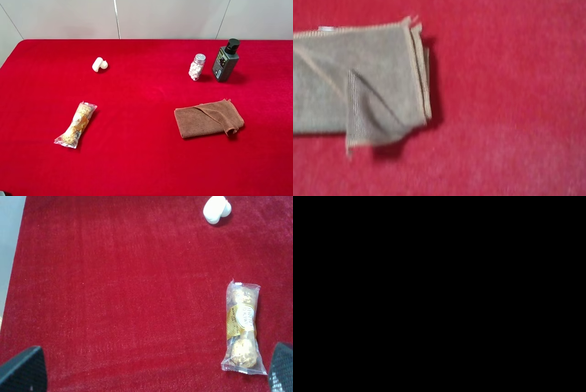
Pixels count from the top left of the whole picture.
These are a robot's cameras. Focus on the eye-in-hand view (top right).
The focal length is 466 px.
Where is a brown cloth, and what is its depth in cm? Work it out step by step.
Location: (324, 81)
Edges: (320, 28), (332, 132)
Apparent size = √((332 − 320)² + (132 − 28)²) = 105 px
Physical size ≈ 9.2 cm
Depth = focal length × physical size / apparent size = 466 × 9.2 / 105 = 40.8 cm
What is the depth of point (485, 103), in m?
0.412
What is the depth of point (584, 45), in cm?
41.5
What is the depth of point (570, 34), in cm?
41.7
